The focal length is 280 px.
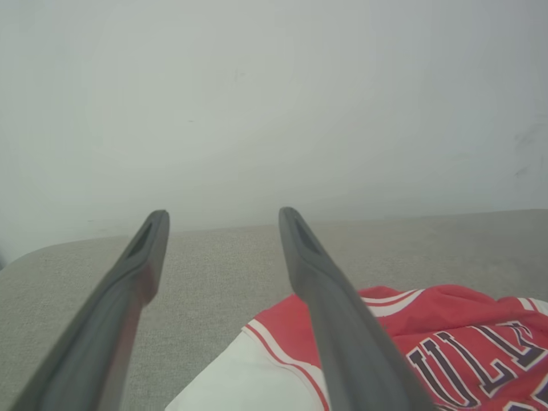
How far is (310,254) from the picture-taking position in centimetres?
8.3

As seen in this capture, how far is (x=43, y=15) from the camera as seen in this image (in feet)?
1.434

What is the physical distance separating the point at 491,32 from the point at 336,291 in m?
0.827

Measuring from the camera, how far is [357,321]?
0.065 metres

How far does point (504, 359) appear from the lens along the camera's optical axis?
246 millimetres

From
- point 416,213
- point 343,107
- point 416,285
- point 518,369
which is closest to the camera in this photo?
point 518,369

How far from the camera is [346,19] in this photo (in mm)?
557

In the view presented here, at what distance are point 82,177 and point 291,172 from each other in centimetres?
47.6

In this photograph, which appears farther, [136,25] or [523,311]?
[136,25]

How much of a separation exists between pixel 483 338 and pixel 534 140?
2.495 ft

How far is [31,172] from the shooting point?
539 mm

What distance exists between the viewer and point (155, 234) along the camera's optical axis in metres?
0.086

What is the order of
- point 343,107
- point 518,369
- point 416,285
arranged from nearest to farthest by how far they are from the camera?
1. point 518,369
2. point 416,285
3. point 343,107

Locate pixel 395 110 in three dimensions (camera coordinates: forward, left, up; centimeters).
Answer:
(65.7, -27.2, 21.5)

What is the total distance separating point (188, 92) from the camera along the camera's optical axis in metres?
0.548

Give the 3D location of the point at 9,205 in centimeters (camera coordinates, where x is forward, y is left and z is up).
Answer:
(55.7, 60.6, -0.2)

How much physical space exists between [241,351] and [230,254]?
163 mm

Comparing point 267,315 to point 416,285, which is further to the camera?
point 416,285

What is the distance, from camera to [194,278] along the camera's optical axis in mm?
355

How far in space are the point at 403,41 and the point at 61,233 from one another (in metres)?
0.883

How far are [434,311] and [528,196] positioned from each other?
2.585ft

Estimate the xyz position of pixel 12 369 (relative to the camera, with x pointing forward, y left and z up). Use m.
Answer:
(0.229, 0.247, -0.158)

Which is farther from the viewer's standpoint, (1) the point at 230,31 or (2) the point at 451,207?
(2) the point at 451,207
